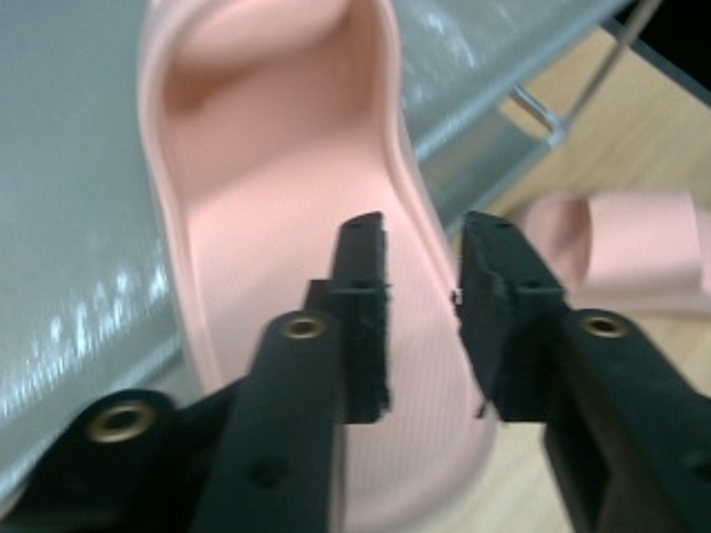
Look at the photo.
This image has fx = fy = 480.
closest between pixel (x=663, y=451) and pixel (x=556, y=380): pixel (x=663, y=451)
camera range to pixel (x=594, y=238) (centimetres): 35
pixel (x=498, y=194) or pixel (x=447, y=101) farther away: pixel (x=498, y=194)
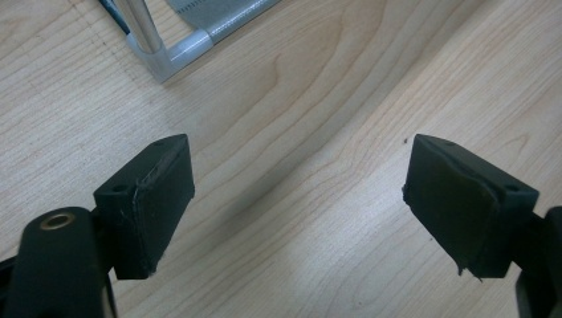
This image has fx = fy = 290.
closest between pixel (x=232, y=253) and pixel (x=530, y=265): pixel (x=530, y=265)
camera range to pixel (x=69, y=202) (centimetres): 13
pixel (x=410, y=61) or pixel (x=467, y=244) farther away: pixel (x=410, y=61)
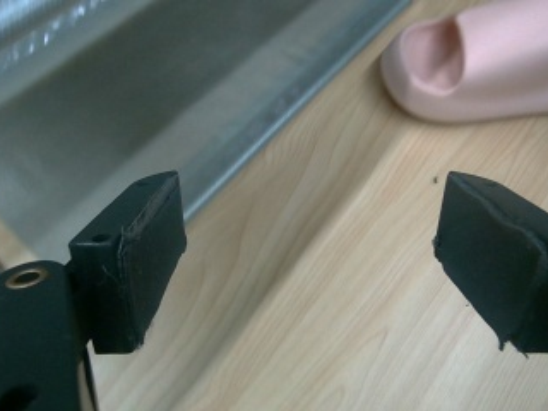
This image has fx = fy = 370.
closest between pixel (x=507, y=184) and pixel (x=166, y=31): pixel (x=507, y=184)
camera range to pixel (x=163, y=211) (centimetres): 9
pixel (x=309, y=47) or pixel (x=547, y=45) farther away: pixel (x=309, y=47)
